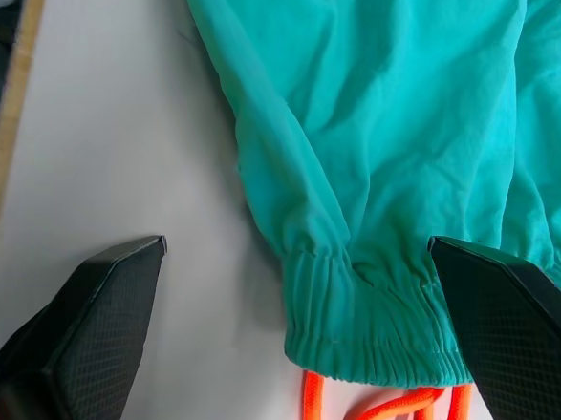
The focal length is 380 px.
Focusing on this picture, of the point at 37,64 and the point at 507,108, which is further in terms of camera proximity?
the point at 507,108

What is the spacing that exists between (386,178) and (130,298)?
0.258 ft

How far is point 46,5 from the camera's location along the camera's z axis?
0.311 ft

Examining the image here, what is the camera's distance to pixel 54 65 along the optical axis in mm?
94

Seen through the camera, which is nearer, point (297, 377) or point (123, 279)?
point (123, 279)

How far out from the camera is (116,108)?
99 millimetres

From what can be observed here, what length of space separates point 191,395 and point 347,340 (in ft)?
0.135

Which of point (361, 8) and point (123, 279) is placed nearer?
point (123, 279)

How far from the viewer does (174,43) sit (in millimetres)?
109

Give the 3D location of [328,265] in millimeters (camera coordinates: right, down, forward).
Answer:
(12, 14, 93)

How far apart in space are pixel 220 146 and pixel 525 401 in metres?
0.091

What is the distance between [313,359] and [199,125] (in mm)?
70

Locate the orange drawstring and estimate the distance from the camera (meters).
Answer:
(385,409), 0.104 meters

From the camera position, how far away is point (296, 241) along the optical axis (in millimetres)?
93

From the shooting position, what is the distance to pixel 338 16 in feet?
0.383

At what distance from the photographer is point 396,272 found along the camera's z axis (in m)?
0.104

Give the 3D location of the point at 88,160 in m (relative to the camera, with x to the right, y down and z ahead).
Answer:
(-0.049, -0.012, 0.094)

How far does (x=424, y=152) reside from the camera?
0.387ft
